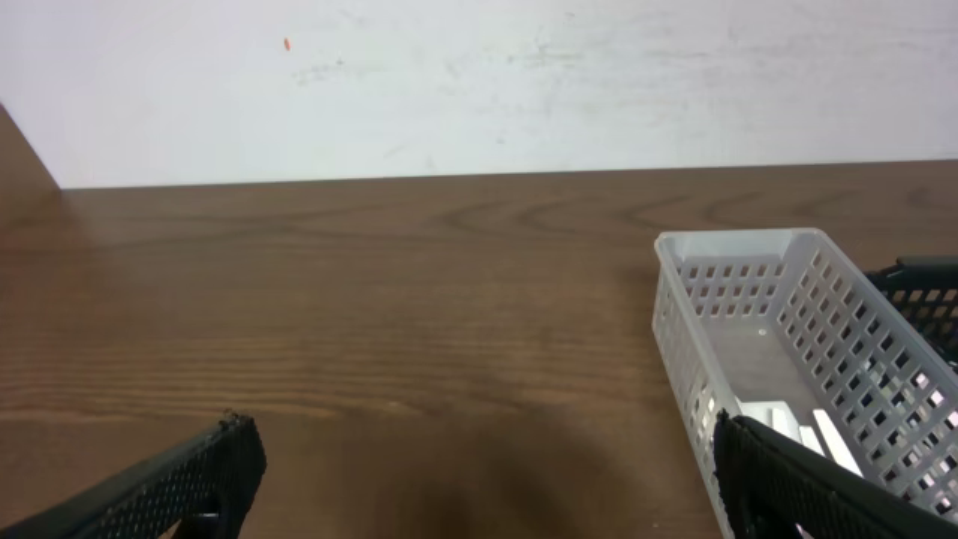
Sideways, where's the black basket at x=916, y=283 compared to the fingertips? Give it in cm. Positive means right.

+30.3

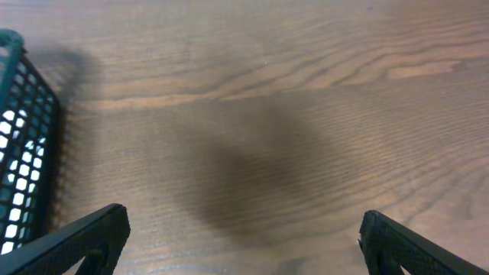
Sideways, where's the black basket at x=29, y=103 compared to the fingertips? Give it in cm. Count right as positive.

-19.8

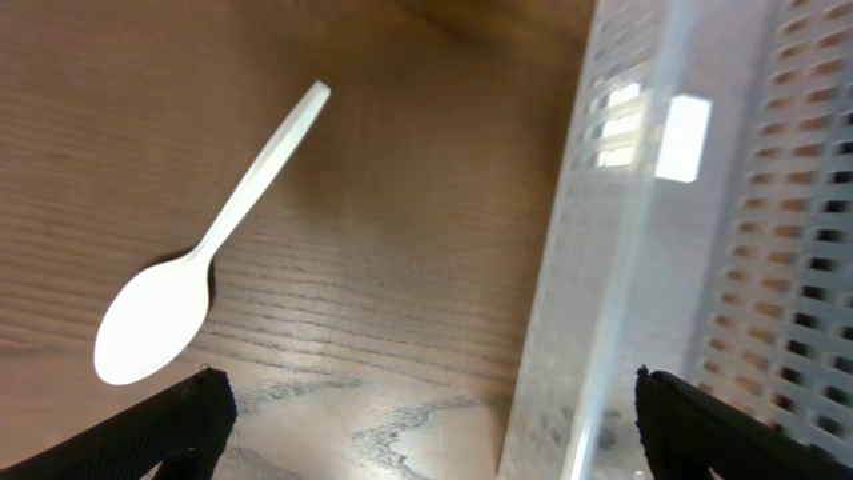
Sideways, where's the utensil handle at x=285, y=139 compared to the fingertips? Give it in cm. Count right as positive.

-7.0

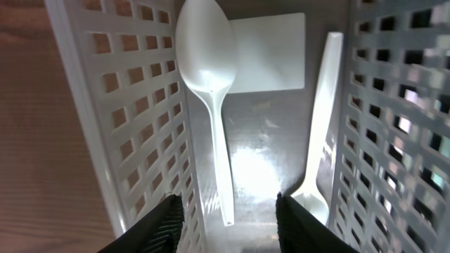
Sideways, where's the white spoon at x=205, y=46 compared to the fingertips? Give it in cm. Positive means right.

-1.2

